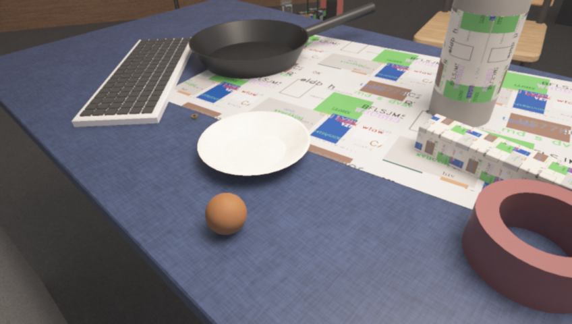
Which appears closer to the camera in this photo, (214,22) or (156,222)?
(156,222)

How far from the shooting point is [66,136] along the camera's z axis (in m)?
0.55

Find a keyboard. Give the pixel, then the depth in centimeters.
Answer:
(137, 85), 63.9 centimeters

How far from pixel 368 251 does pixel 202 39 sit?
59.6 centimetres

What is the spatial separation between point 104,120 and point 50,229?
39.00 inches

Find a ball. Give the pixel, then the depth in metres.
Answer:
[226, 213], 0.356 metres

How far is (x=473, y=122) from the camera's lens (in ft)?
1.71

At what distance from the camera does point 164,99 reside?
1.973ft

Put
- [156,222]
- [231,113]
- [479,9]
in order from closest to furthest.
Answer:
[156,222], [479,9], [231,113]

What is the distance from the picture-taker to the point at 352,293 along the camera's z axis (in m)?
0.32

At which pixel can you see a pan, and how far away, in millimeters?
(260,44), 815 millimeters

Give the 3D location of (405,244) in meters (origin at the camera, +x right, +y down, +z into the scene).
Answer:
(0.119, 0.082, 0.365)

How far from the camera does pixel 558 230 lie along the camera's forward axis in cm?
35.1

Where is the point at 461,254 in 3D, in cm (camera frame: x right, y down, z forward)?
(16.9, 9.0, 35.3)

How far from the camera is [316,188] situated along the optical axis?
43.5cm

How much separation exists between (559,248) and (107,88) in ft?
2.21

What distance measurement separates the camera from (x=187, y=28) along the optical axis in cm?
93.7

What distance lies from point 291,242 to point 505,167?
252 mm

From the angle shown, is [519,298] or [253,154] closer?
[519,298]

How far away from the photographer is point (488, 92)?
494mm
